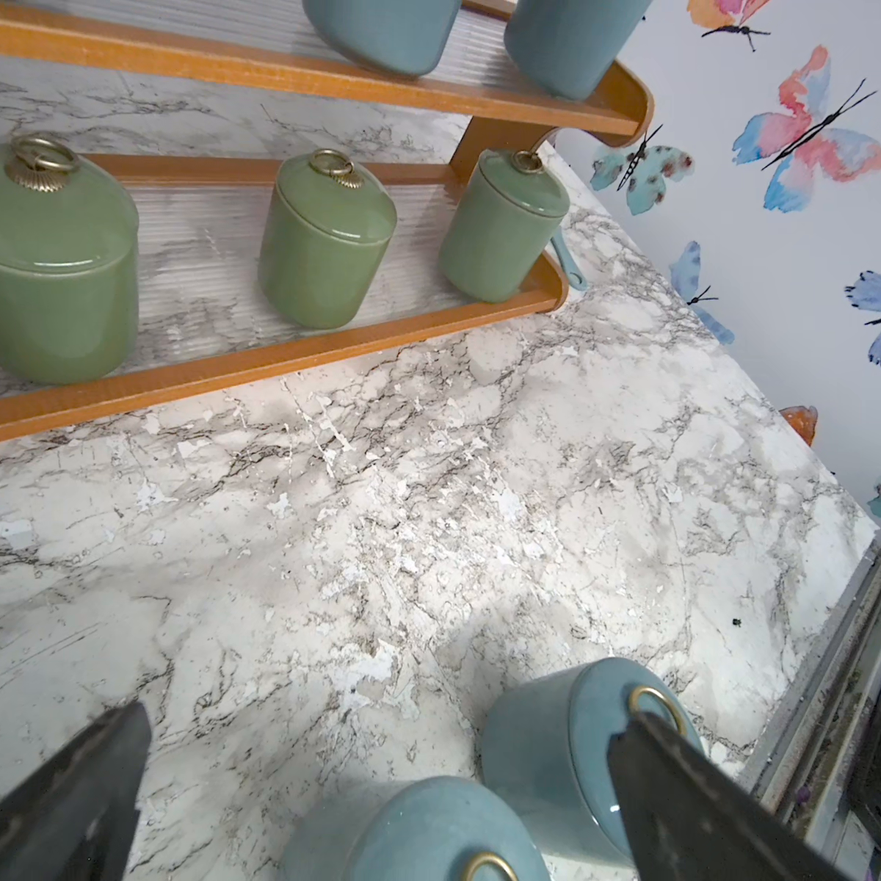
What's the hand-relative offset to the green canister near x=33, y=215?
left: 13.2 cm, up: 7.7 cm, forward: 14.6 cm

So how far away from us is the pale blue canister near x=390, y=34 in this picture?
around 22.2 cm

Which way, and how far, should the hand shift sideways to be centered on the pale blue canister near x=390, y=34?
right: 0.7 cm

